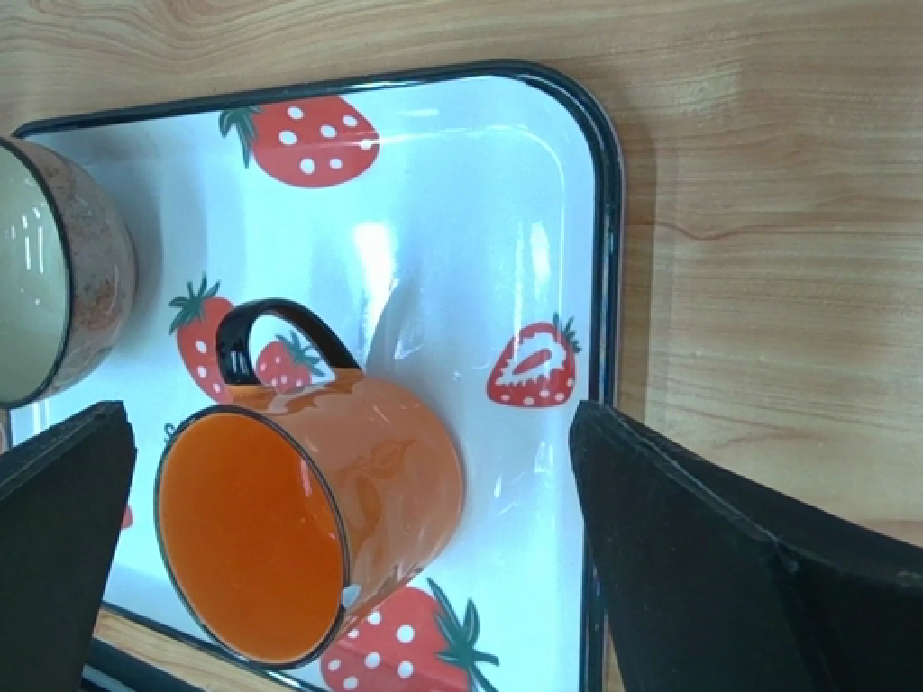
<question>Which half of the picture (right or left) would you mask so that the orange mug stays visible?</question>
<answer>right</answer>
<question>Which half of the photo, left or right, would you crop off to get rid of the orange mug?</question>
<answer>left</answer>
